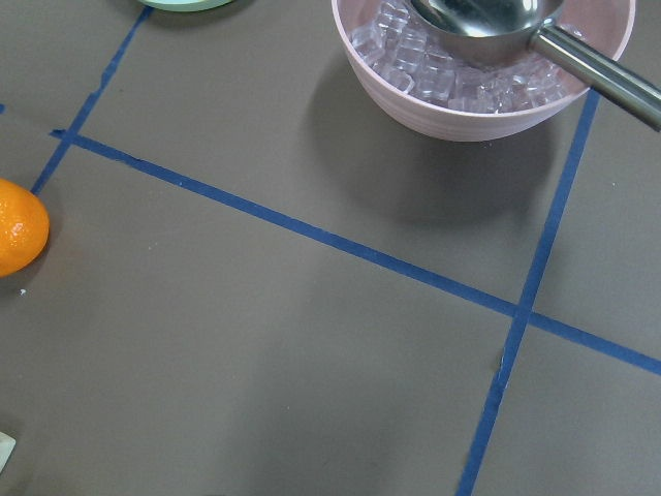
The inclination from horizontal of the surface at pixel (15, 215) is 48°.
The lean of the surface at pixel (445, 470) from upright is 90°.
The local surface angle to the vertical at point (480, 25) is 77°.
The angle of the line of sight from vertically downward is 15°.
